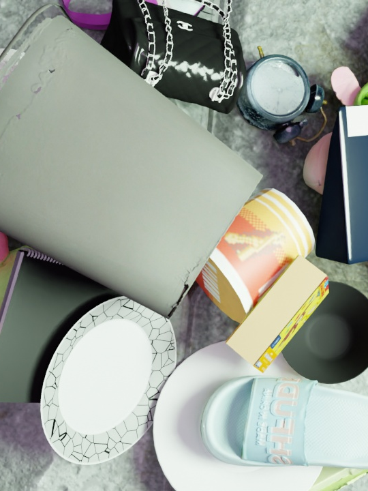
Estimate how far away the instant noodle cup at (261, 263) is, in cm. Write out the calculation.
Endpoints: (298, 207), (210, 299)
Physical size: about 14.9 cm
Size in pixels = sqrt((298 - 210)^2 + (299 - 207)^2) = 127 px
Focal length: about 630 px
Depth = focal length * physical size / size in pixels = 630 * 14.9 / 127 = 73.9 cm
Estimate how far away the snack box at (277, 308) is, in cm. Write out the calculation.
Endpoints: (317, 267), (244, 359)
Physical size: about 13.5 cm
Size in pixels = sqrt((317 - 244)^2 + (359 - 267)^2) = 117 px
Depth = focal length * physical size / size in pixels = 630 * 13.5 / 117 = 72.7 cm
